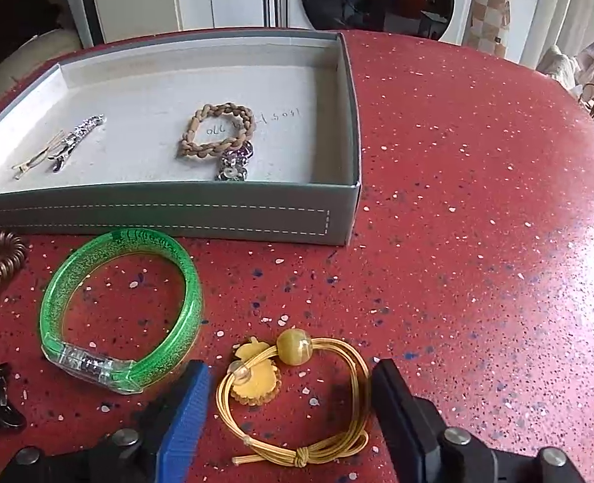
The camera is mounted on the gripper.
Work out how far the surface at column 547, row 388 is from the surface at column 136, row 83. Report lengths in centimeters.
37.1 cm

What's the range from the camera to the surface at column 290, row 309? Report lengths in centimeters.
14.1 cm

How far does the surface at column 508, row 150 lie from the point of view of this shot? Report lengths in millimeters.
225 mm

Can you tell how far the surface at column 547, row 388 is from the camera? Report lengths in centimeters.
11.6 cm

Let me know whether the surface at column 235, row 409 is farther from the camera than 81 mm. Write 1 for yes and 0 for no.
1

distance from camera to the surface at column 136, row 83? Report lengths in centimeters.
28.0 cm

